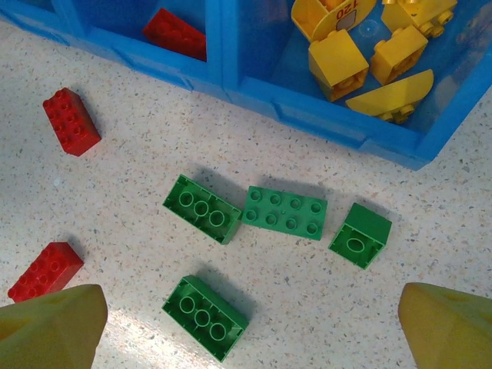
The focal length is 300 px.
Q: If the yellow brick seen at <397, 55> were pushed to the left in the image, would it end up nearer the photo's centre?
A: yes
Q: Shove the small green brick seen at <287, 213> toward the yellow brick seen at <397, 55>: does it go right or left in this picture?
A: right
